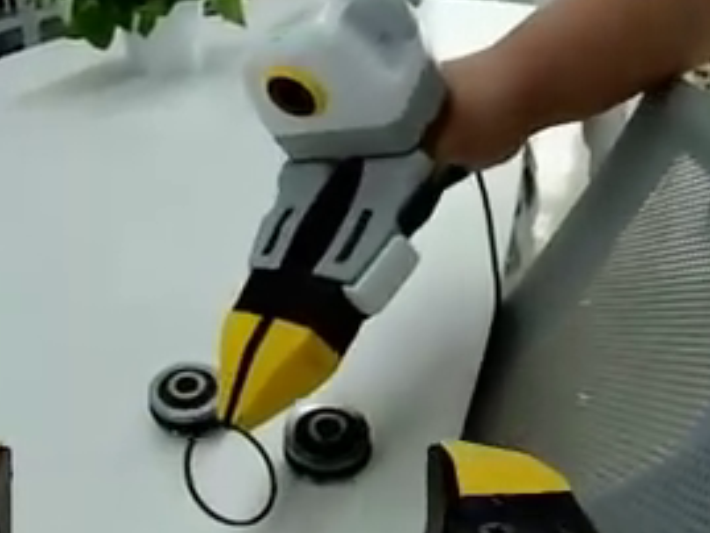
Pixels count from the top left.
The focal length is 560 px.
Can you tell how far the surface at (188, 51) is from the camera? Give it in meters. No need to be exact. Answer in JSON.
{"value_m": 0.88}
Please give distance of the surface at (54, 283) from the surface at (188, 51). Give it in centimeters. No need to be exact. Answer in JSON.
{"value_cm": 64}
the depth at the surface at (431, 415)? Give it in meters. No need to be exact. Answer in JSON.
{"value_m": 0.30}
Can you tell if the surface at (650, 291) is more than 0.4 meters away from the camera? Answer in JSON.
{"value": false}
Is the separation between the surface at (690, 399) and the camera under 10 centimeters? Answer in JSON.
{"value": false}
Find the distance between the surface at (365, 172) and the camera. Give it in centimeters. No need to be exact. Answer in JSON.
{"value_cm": 24}
